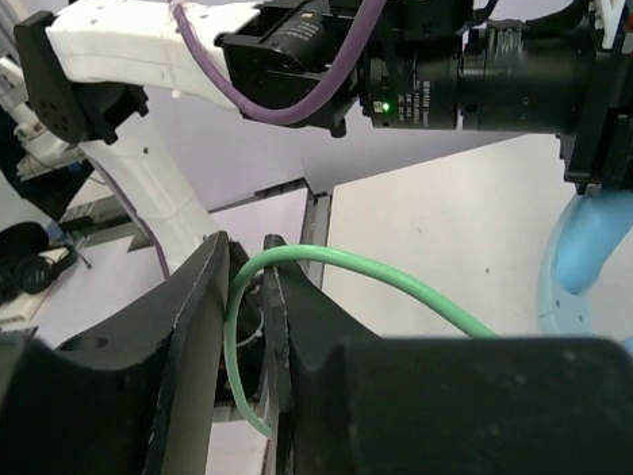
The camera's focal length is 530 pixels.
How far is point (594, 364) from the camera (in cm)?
3.4
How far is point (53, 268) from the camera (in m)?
1.007
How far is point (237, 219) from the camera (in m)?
0.922
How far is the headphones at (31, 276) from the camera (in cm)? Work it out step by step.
Physical size ≈ 7.0 cm
Edge pixels: (25, 256), (36, 292)
Size in pixels = √((36 - 25)² + (292 - 256)²) = 38 px
Distance = focal length · physical size / size in pixels = 530 · 7.0 / 38 = 97.6 cm
